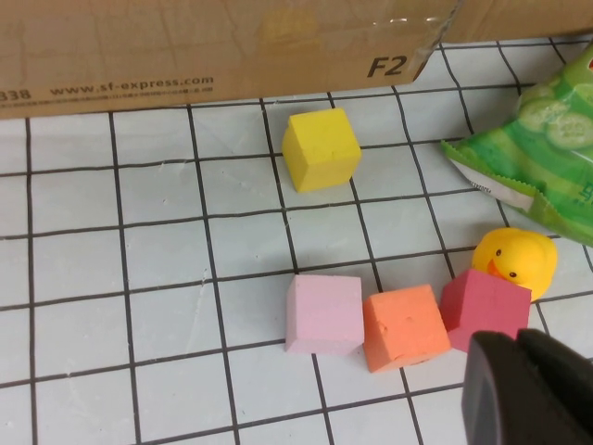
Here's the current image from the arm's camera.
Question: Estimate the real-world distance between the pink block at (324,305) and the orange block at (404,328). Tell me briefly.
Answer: I'd say 4.5 cm.

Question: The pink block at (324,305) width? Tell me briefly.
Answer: Something like 4.1 cm.

